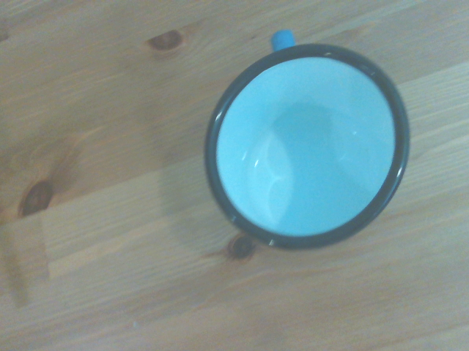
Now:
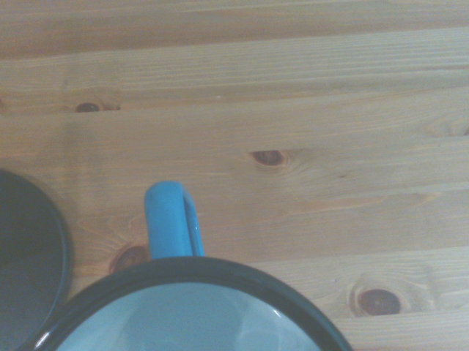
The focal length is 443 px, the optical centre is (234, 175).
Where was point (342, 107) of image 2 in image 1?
out of view
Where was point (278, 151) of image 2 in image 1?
[175, 31]
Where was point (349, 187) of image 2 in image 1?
[262, 48]
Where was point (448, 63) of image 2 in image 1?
out of view
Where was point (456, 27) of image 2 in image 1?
out of view
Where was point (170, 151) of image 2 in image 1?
[57, 68]
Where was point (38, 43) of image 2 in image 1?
out of view
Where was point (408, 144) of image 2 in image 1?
out of view
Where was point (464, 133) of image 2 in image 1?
out of view
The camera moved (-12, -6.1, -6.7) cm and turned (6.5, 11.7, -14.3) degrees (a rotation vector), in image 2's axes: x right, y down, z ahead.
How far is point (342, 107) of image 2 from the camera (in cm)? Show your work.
Match in image 1: out of view, so can't triangulate
Depth by eye ≈ 38.5 cm
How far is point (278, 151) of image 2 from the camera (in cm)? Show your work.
Match in image 1: (175, 31)
Lens distortion: small
Without the rotation = (175, 31) rotated by (-6.5, -11.7, 14.3) degrees = (116, 58)
Shift in x = 116 - 278 = -162 px
Pixels from centre = 116 - 234 = -118 px
Depth = (focal length * move right - pixels from centre * move ahead) / shift = (443 * (-12) - (-118) * (-6.7)) / (-162) = (-5316 - 790.6) / (-162) = -6106.6 / (-162) = 37.7 cm
